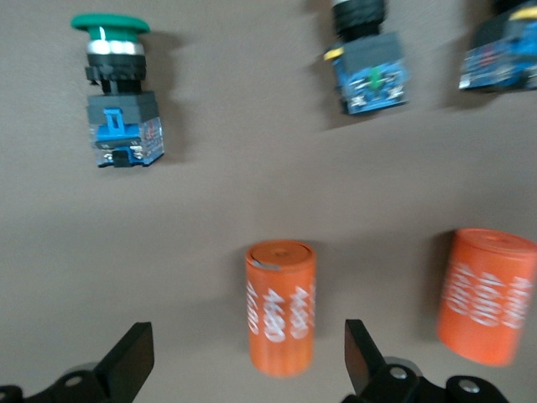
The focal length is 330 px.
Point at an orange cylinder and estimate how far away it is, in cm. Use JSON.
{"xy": [280, 266], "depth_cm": 19.4}
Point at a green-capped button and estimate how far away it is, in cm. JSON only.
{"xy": [106, 27], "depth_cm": 16.0}
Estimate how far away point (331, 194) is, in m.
0.220
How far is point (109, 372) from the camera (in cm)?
11.3
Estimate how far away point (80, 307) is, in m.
0.237
